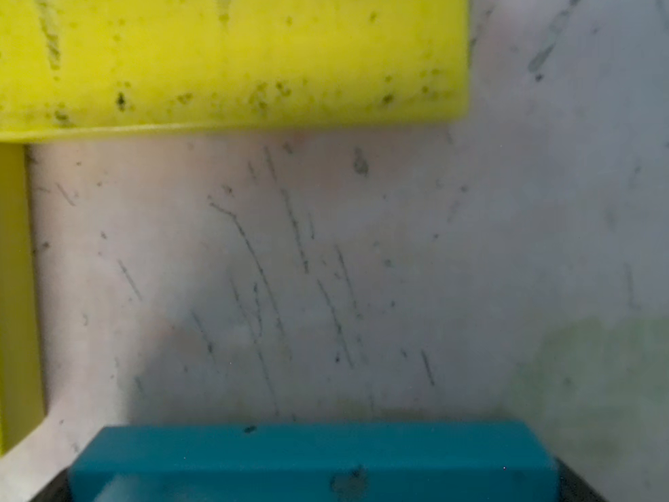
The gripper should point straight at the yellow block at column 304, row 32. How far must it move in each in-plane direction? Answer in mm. right 0 millimeters and up 79 millimeters
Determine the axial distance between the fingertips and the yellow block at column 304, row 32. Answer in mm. 24 millimeters
